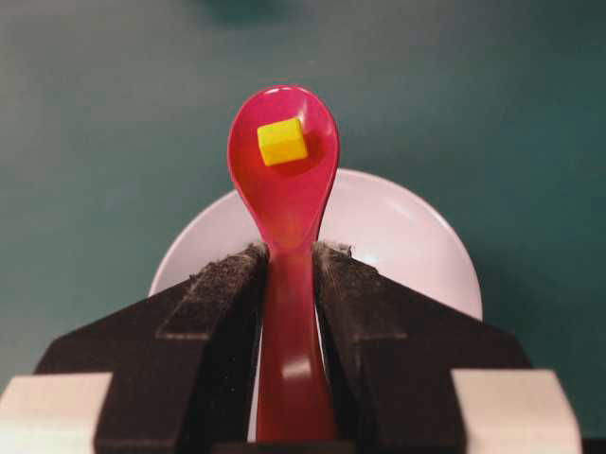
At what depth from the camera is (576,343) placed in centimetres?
31.0

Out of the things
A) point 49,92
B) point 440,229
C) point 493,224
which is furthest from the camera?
point 49,92

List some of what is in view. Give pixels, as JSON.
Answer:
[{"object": "tiny yellow block", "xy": [283, 141]}]

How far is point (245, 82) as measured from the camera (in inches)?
17.75

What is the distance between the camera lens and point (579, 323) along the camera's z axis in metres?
0.32

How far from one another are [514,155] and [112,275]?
0.845ft

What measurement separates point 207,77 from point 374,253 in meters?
0.21

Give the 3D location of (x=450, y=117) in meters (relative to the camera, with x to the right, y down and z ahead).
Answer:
(0.099, -0.077, 0.402)

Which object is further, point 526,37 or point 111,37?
point 111,37

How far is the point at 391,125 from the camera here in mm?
406

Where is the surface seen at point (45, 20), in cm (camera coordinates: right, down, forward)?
(-22.0, -18.8, 53.5)

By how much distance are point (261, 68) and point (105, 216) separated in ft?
0.52

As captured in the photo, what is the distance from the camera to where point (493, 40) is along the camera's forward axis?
434 millimetres

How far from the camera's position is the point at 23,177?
17.16 inches

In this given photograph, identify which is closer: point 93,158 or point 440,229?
point 440,229

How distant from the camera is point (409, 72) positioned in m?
0.43

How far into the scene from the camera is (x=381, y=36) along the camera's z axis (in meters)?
0.45

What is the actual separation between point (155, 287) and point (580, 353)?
214 millimetres
